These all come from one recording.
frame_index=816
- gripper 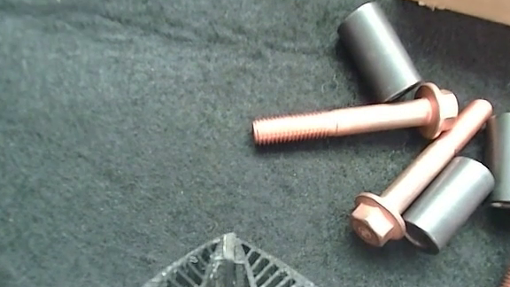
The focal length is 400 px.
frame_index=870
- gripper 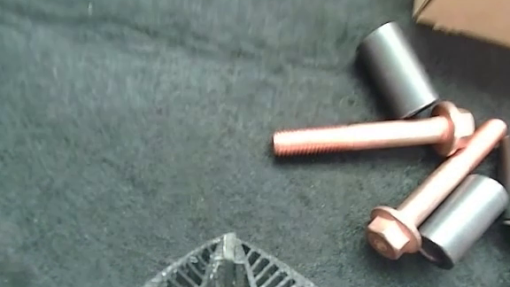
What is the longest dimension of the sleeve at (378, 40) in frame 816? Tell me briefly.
Roughly 36 millimetres.
